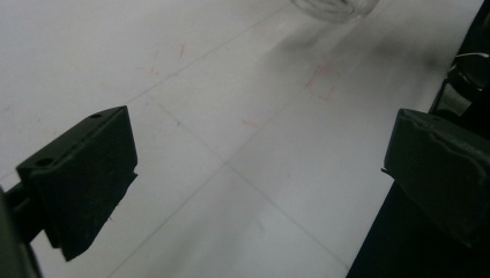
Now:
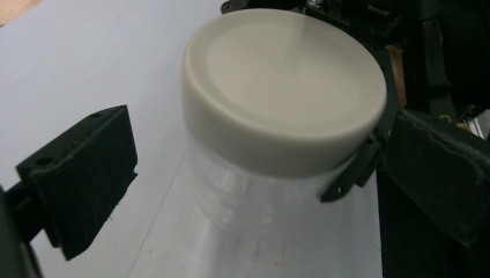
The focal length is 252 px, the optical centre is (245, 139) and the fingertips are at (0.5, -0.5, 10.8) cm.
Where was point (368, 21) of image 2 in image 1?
out of view
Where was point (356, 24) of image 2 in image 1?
out of view
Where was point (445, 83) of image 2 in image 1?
out of view
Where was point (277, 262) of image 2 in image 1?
[322, 95]
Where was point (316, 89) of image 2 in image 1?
out of view
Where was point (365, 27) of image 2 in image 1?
out of view
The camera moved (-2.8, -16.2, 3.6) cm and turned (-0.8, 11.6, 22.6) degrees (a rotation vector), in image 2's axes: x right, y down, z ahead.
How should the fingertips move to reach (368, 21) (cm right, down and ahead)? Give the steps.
In image 1: out of view, so can't triangulate
Estimated depth ≈ 13.7 cm
Right of the camera = (x − centre x) × depth ÷ focal length = (368 − 245) × 13.7 ÷ 252 = 6.7 cm
Down from the camera = (y − centre y) × depth ÷ focal length = (21 − 139) × 13.7 ÷ 252 = -6.4 cm
From the fingertips = (right, down, depth) − fingertips = (6.7, -6.4, 13.7) − (0.5, -0.5, 10.8) = (6.2, -5.9, 2.9) cm
Is that point where the fingertips would close? no
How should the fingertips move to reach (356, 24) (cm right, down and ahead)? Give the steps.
In image 1: out of view, so can't triangulate
Estimated depth ≈ 13.8 cm
Right of the camera = (x − centre x) × depth ÷ focal length = (356 − 245) × 13.8 ÷ 252 = 6.1 cm
Down from the camera = (y − centre y) × depth ÷ focal length = (24 − 139) × 13.8 ÷ 252 = -6.3 cm
From the fingertips = (right, down, depth) − fingertips = (6.1, -6.3, 13.8) − (0.5, -0.5, 10.8) = (5.6, -5.8, 3.0) cm
Is that point where the fingertips would close? no
